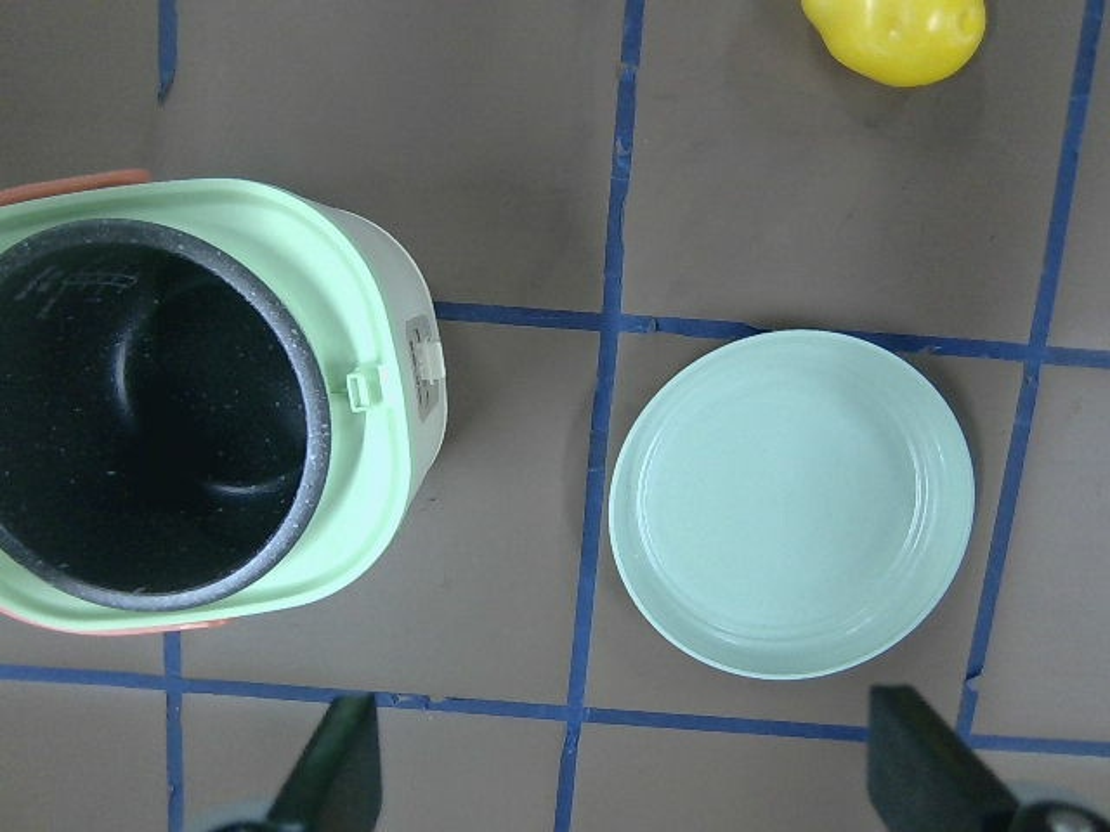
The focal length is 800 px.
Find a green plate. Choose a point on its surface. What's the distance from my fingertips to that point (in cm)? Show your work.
Where the fingertips would meet: at (619, 712), depth ≈ 16.0 cm
Green plate: at (791, 498), depth ≈ 45.9 cm
Ahead = object depth - fingertip depth = 45.9 - 16.0 = 29.9 cm
Right of the fingertips ≈ 11.9 cm
Down from the fingertips ≈ -1.0 cm
Straight-line distance = sqrt(ahead^2 + right^2 + down^2) = sqrt(29.9^2 + 11.9^2 + (-1.0)^2) = 32.2 cm
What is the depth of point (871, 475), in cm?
45.6
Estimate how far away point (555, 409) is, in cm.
45.8
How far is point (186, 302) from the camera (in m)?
0.38
